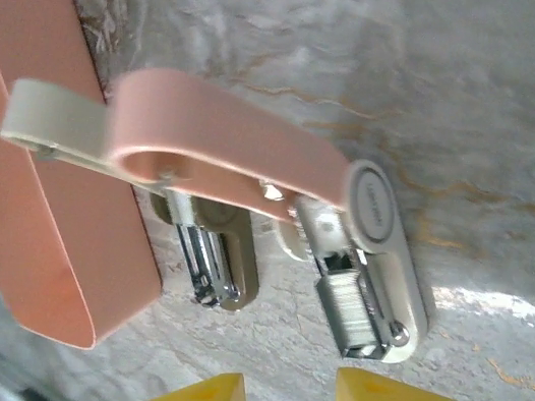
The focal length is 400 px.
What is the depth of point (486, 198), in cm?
10.3
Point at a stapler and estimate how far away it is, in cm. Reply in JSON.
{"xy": [51, 120], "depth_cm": 10.1}
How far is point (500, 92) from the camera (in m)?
0.09
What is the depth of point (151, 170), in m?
0.08
